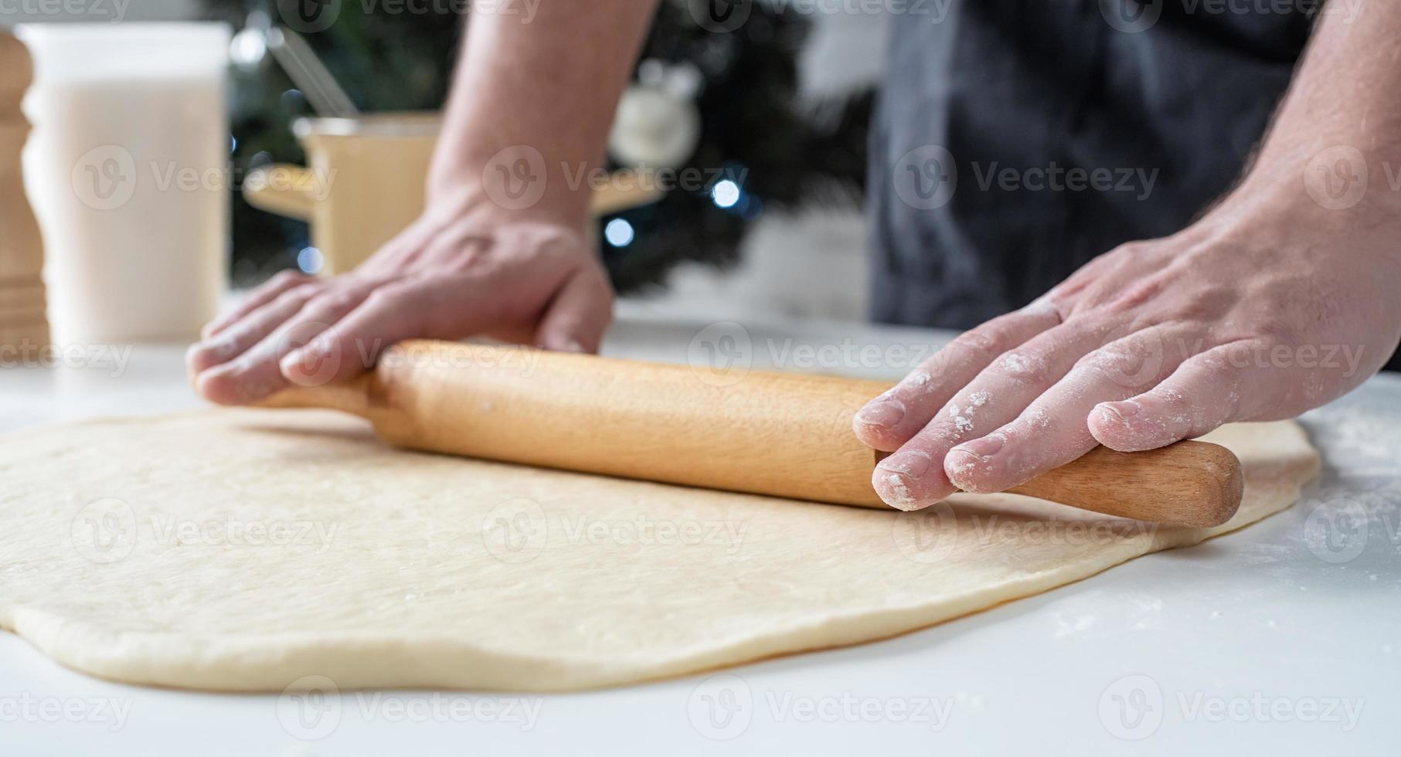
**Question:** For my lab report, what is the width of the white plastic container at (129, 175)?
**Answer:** ~10.1 centimetres

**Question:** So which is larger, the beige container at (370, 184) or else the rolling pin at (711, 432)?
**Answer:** the rolling pin

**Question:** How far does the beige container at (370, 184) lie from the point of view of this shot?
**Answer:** ~97.3 centimetres

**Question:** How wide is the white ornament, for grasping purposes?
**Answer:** ~6.0 centimetres

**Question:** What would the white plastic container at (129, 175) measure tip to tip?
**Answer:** ~15.9 centimetres

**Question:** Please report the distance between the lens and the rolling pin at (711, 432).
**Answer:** ~68.1 centimetres

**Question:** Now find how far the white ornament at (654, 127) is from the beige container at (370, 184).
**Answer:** ~41.1 centimetres

